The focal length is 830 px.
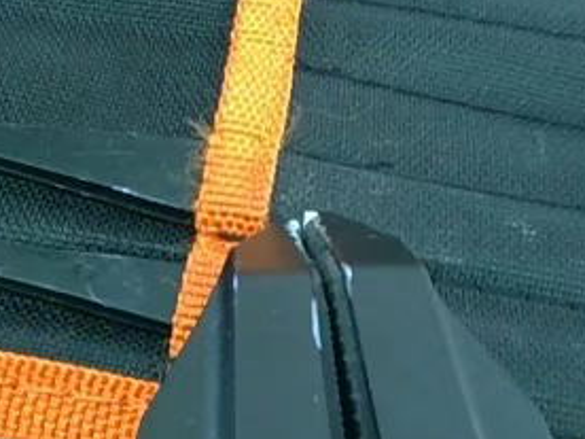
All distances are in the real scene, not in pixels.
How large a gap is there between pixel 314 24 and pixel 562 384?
0.209 feet

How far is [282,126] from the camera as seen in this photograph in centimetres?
11.9

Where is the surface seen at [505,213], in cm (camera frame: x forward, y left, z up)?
(11.6, -2.9, 0.1)

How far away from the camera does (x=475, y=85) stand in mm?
128

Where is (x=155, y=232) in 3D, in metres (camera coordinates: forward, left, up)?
(0.110, 0.018, -0.002)

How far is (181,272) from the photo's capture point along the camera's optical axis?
107mm

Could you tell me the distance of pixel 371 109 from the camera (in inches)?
4.87

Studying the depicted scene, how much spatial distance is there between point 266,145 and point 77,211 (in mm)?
27

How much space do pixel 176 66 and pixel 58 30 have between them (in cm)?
1.9

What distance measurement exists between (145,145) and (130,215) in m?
0.01

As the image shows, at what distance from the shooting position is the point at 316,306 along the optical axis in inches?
2.91

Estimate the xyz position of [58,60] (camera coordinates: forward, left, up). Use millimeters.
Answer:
(123, 35, 24)

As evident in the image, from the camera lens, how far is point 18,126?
0.11 m

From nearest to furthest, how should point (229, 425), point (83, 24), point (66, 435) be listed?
point (229, 425), point (66, 435), point (83, 24)

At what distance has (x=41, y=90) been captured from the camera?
119 millimetres

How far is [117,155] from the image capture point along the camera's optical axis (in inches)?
4.43

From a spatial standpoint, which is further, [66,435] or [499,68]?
[499,68]

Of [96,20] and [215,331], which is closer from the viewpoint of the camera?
[215,331]

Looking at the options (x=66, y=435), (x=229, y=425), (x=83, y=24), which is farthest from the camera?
(x=83, y=24)

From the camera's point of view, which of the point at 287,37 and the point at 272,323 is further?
the point at 287,37

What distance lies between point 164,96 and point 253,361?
0.212 feet

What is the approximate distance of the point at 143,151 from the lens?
11.4 cm

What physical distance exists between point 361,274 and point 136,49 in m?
0.07
